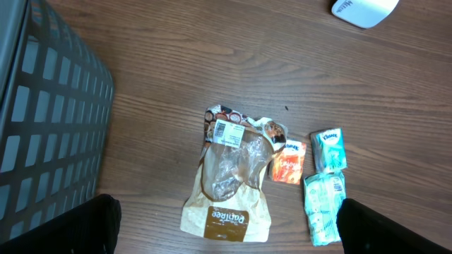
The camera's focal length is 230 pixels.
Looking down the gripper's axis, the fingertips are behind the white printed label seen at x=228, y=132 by twenty-six centimetres.
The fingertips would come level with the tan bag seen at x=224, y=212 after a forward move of twenty centimetres.
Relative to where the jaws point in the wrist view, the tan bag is twenty-two centimetres down.
